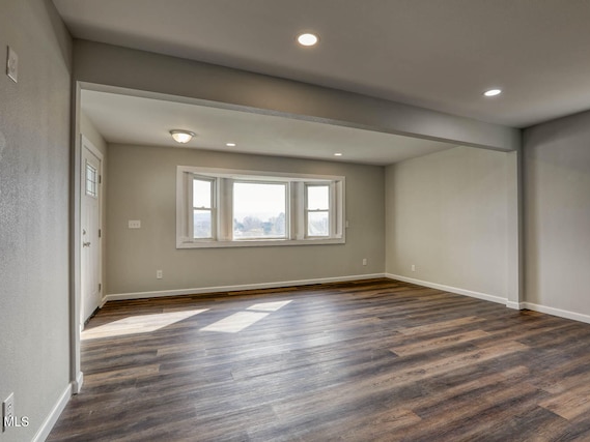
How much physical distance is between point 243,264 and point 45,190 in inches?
158

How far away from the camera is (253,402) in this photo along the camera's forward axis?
7.02 feet

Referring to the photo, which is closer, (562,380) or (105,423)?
(105,423)

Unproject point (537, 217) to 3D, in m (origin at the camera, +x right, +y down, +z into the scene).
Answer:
(3.16, -0.04, 4.09)

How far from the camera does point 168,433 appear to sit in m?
1.84

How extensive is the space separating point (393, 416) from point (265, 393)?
854 mm

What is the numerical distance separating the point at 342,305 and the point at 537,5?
3733 mm

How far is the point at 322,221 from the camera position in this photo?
651 cm

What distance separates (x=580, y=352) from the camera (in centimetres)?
283

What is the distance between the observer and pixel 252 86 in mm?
2684

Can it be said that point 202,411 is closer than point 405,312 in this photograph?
Yes

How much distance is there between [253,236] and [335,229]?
5.43 feet

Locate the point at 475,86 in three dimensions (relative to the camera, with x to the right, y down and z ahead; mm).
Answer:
(1668, -1244, 2917)

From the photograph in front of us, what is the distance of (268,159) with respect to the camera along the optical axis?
579 centimetres

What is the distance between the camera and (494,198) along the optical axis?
15.2ft

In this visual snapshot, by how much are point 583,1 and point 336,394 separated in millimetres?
2834

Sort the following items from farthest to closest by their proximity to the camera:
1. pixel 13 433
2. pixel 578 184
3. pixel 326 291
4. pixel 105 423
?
pixel 326 291 > pixel 578 184 > pixel 105 423 > pixel 13 433

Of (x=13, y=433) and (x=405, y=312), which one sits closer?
(x=13, y=433)

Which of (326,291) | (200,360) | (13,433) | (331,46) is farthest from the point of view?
(326,291)

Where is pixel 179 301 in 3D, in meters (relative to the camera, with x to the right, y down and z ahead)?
(-1.71, 1.20, 4.84)

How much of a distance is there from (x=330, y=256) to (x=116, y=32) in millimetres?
4991

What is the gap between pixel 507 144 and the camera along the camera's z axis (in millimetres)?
4117

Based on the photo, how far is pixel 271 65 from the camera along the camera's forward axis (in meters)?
2.57
